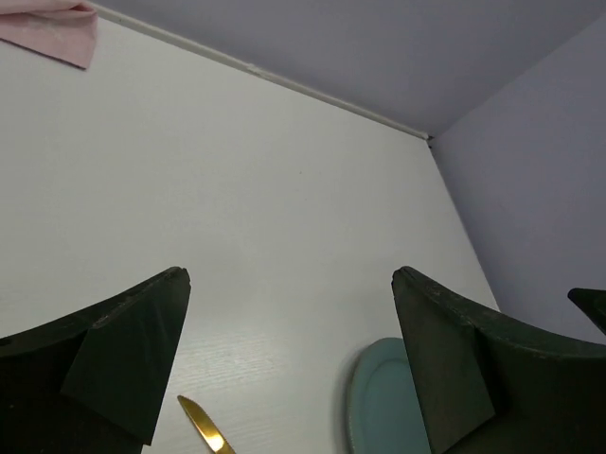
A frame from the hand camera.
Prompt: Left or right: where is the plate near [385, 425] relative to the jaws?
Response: right

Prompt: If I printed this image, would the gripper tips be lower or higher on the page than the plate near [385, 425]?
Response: higher

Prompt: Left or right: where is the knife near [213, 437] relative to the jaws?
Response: left

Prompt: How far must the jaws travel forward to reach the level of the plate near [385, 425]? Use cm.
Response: around 1.9 centimetres

